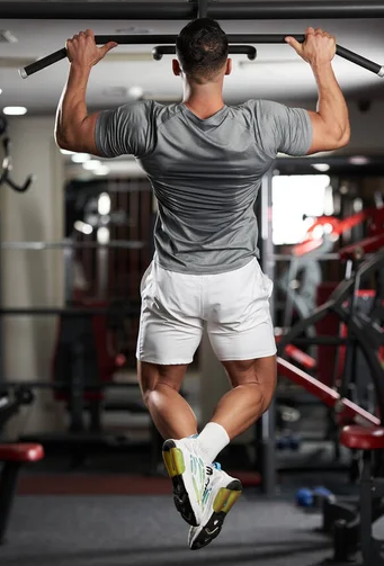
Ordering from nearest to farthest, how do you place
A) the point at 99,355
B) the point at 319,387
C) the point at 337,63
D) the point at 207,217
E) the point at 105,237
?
the point at 207,217
the point at 337,63
the point at 319,387
the point at 99,355
the point at 105,237

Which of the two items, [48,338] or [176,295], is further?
[48,338]

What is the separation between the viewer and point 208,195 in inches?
104

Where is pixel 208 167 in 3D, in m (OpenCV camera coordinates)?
(0.04, -0.28, 2.59)

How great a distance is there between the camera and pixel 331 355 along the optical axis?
6654mm

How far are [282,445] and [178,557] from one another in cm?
254

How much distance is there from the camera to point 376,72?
2.79 m

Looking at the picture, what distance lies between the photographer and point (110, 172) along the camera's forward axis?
33.4 feet

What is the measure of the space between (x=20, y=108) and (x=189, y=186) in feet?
5.16

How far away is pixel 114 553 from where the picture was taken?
4942 millimetres

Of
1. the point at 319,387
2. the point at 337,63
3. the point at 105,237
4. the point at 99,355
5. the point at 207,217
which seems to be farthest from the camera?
the point at 105,237

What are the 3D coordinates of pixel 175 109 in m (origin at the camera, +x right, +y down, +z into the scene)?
(-0.04, -0.42, 2.58)

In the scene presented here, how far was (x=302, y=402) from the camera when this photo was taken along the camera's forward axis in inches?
261

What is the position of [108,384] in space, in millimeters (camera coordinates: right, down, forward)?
(-535, 650, 6793)

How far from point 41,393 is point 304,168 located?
2582 millimetres

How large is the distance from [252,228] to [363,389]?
3.54 metres

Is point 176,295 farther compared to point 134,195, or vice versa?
point 134,195

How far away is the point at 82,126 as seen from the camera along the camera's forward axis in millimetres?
2572

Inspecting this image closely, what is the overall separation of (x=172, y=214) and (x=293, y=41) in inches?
20.8

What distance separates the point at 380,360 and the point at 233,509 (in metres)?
1.18

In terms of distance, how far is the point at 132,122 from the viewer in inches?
101

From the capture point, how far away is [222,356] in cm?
278

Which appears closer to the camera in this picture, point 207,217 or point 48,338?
point 207,217
